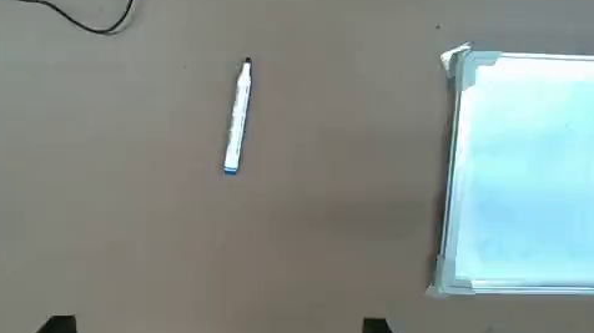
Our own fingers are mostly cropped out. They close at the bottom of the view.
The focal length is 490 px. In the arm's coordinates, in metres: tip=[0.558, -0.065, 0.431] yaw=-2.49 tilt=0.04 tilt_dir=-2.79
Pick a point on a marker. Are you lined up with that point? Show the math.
Marker: pixel (240, 117)
Going straight down, the gripper lands at: (234, 162)
Gap right in the picture ≈ 0.007 m
Gap up in the picture ≈ 0.052 m
Picture right, in the arm's axes = (cos(yaw), sin(yaw)) = (cos(-2.49), sin(-2.49)) = (-0.795, -0.606)
Picture up, in the arm's axes = (-sin(yaw), cos(yaw)) = (0.606, -0.795)
Move = gap right × picture right + gap up × picture up = 0.007 × (-0.795, -0.606) + 0.052 × (0.606, -0.795) = (0.026, -0.046) m
New position = tip + move = (0.558, -0.065) + (0.026, -0.046) = (0.584, -0.111) m
Distance to move = √(0.026² + (-0.046)²) = 0.053 m
Lined up (within 0.02 m)? 0.053 ≥ 0.02, so no
